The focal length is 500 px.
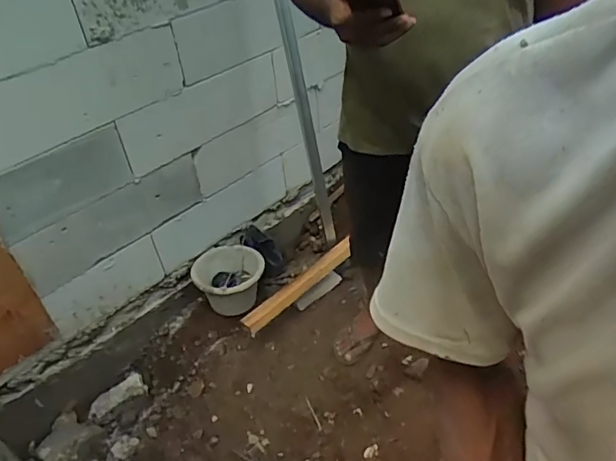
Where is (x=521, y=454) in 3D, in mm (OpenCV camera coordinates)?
(185, 194, 433)

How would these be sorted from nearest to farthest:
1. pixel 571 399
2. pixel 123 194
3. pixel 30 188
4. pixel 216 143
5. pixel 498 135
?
pixel 498 135 < pixel 571 399 < pixel 30 188 < pixel 123 194 < pixel 216 143

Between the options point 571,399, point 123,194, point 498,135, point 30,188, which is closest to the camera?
point 498,135

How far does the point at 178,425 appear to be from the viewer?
1582 millimetres

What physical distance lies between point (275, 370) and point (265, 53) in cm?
105.9

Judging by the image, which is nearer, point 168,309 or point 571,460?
point 571,460

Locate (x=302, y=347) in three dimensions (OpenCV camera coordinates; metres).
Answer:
(-0.020, 0.401, 1.714)

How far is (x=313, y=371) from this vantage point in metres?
1.670

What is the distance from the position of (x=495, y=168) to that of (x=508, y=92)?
36 mm

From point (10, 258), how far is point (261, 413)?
874 mm

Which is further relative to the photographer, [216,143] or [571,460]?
[216,143]

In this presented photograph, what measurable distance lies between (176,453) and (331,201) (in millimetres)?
1091

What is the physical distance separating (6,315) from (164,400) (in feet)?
1.784

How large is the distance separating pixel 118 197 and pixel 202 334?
0.565 metres

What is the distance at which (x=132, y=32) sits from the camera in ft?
4.523

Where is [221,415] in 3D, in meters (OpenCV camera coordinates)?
(-0.278, 0.595, 1.610)

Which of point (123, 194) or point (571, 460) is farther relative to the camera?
point (123, 194)

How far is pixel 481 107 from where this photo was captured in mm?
247

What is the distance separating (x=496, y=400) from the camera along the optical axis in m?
0.442

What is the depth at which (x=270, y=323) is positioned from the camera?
1682 mm

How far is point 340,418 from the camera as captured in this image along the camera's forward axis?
5.093ft

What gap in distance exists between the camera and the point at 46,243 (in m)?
1.434

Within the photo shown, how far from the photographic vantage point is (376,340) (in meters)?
1.645
